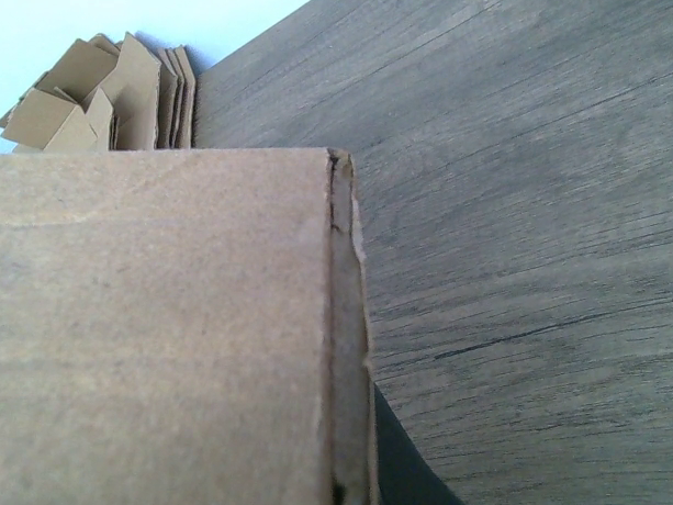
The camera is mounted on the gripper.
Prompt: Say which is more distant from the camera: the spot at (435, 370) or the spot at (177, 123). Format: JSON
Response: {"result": "spot at (177, 123)"}

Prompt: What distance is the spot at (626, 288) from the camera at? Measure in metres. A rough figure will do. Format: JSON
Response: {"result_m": 0.18}

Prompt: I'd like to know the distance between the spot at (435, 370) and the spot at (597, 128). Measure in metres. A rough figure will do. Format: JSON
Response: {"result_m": 0.15}

